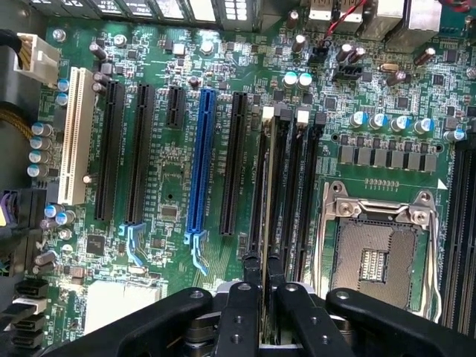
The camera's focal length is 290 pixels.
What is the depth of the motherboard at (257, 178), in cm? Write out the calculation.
Real span ≈ 27.4 cm
Endpoints: (33, 182), (452, 175)
Span in the image = sqrt((452 - 33)^2 + (182 - 175)^2) = 419 px
Distance = focal length * real span / span in the image = 290 * 27.4 / 419 = 19.0 cm
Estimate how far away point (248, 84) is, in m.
0.190
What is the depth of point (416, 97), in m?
0.185
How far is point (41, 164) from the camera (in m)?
0.190
